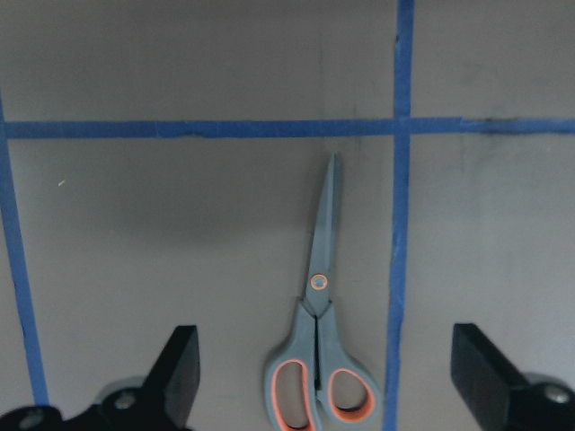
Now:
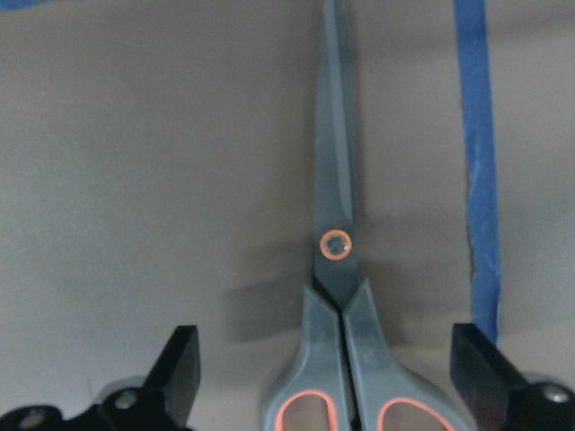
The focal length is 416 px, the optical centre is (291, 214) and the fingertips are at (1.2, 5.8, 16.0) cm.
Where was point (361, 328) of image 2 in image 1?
[327, 328]
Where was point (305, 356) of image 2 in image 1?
[295, 339]
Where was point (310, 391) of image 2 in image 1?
[294, 360]
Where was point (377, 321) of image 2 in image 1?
[335, 327]
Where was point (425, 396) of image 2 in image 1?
[356, 369]
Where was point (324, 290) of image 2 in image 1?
[310, 305]
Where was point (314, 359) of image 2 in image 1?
[299, 341]
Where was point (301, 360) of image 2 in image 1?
[292, 341]
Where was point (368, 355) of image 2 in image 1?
[329, 343]
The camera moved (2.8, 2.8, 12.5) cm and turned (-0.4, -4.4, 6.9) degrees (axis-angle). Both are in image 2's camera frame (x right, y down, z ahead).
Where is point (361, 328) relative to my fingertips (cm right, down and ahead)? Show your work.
In image 1: (327, 328)
Lens distortion: small, but there's too little parallax to triangulate reliably
Depth by eye ≈ 15.0 cm
Right of the camera = (x - centre x) · depth / focal length = (361 - 291) · 15.0 / 416 = 2.5 cm
Down from the camera = (y - centre y) · depth / focal length = (328 - 214) · 15.0 / 416 = 4.1 cm
From the fingertips = (right, down, depth) - fingertips = (2.5, 4.1, 15.0) - (1.2, 5.8, 16.0) = (1.3, -1.7, -1.0) cm
Between the fingers? no
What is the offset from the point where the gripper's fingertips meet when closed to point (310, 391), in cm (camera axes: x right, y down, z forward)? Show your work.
In image 1: (294, 360)
Lens distortion: small
Corrected for the turn = (294, 360) rotated by (0.4, 4.4, -6.9) degrees = (343, 354)
Shift in y = 354 - 391 = -37 px
Pixels from centre = 354 - 214 = 140 px
Depth = (focal length · move down - pixels from centre · move ahead) / shift = (416 · 2.8 - 140 · 12.5) / (-37) = (1164.8 - 1750) / (-37) = -585.2 / (-37) = 15.8 cm
Right of the camera = (x - centre x) · depth / focal length = (310 - 291) · 15.8 / 416 = 0.7 cm
Down from the camera = (y - centre y) · depth / focal length = (391 - 214) · 15.8 / 416 = 6.7 cm
From the fingertips = (right, down, depth) - fingertips = (0.7, 6.7, 15.8) - (1.2, 5.8, 16.0) = (-0.5, 0.9, -0.2) cm
Between the fingers? yes
